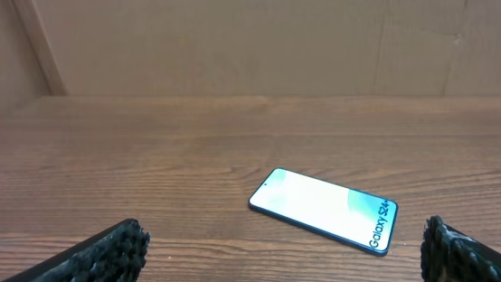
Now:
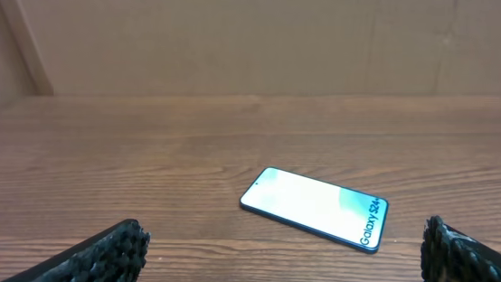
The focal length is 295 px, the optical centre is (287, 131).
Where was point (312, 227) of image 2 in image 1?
[321, 228]
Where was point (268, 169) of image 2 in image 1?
[276, 170]
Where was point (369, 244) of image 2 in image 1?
[378, 247]
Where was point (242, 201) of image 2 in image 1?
[251, 201]
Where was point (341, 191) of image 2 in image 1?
[350, 192]
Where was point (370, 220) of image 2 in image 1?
[379, 223]
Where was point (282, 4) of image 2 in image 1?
[291, 5]
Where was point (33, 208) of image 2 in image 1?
[47, 206]
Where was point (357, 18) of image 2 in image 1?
[366, 19]
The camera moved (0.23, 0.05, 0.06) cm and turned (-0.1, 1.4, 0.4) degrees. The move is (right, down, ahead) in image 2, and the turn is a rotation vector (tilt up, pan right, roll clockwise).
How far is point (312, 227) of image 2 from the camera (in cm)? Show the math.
Match in image 1: (321, 228)
Lens distortion: small
Without the rotation = (321, 228) rotated by (0.1, -1.4, -0.4) degrees = (314, 227)
Parallax in x = 314 - 312 = 2 px, too small to triangulate
Depth by eye: about 30.1 cm
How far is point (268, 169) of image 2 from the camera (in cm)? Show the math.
Match in image 1: (276, 170)
Lens distortion: small
Without the rotation = (276, 170) rotated by (0.1, -1.4, -0.4) degrees = (269, 170)
Parallax in x = 269 - 268 = 1 px, too small to triangulate
Depth by eye: about 38.0 cm
